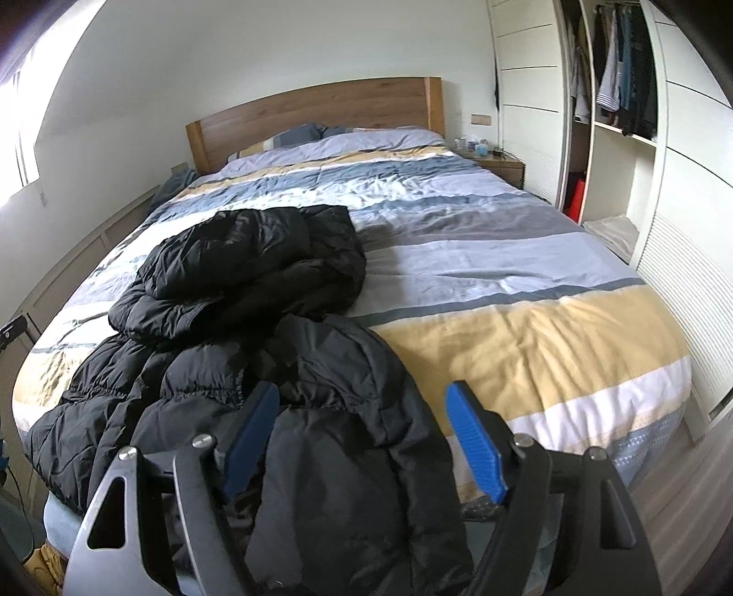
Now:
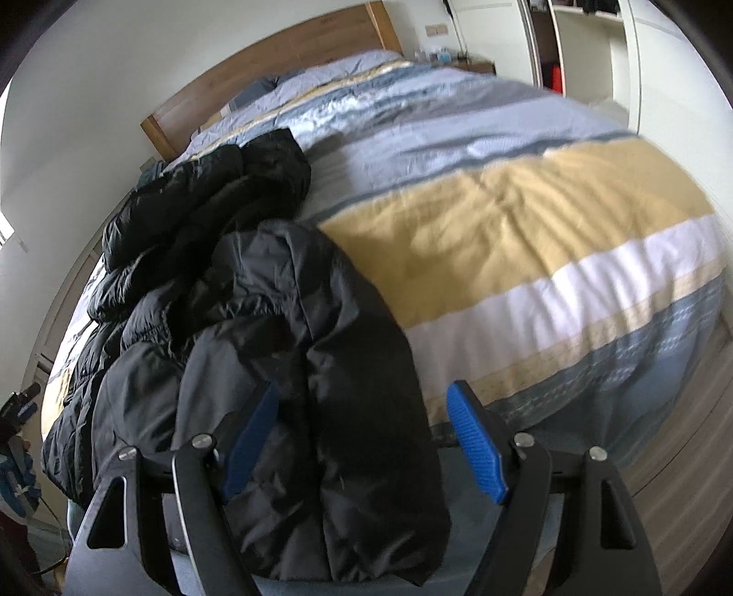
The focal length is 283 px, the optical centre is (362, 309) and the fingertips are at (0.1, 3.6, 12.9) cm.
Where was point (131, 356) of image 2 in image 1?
[196, 410]
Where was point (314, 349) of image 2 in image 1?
[398, 452]
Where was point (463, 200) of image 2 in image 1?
[492, 336]
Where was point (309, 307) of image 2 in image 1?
[388, 418]
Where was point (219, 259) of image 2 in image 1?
[285, 337]
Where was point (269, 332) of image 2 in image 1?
[350, 428]
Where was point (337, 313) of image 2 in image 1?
[408, 426]
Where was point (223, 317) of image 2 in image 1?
[297, 400]
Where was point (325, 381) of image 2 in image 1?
[411, 478]
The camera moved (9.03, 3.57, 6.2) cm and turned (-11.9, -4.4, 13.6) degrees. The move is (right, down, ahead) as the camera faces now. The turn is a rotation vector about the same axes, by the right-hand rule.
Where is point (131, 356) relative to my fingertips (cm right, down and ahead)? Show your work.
In image 1: (196, 410)
Lens distortion: too large to triangulate
Estimated depth ≈ 18.8 cm
Right of the camera ≈ -20.8 cm
Down from the camera ≈ 4.3 cm
Offset = (right, down, depth) - fingertips = (-20.8, 4.3, 18.8) - (0.1, 3.6, 12.9) = (-20.9, 0.7, 5.9) cm
Between the fingers? no
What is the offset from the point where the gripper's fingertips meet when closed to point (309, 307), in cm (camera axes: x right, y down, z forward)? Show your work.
In image 1: (388, 418)
Lens distortion: small
Corrected for the turn = (388, 418) rotated by (11.9, 4.4, -13.6) degrees = (425, 345)
Disparity in x = 425 - 309 = 116 px
Pixels from centre = 425 - 362 = 63 px
Depth = (focal length · move right - pixels from centre · move ahead) / disparity = (283 · 9.03 - 63 · 6.2) / 116 = (2555.49 - 390.6) / 116 = 2164.89 / 116 = 18.7 cm
Right of the camera = (x - centre x) · depth / focal length = (309 - 362) · 18.7 / 283 = -3.5 cm
Down from the camera = (y - centre y) · depth / focal length = (307 - 309) · 18.7 / 283 = -0.1 cm
Offset = (right, down, depth) - fingertips = (-3.5, -0.1, 18.7) - (0.1, 3.6, 12.9) = (-3.6, -3.7, 5.8) cm
Between the fingers? no
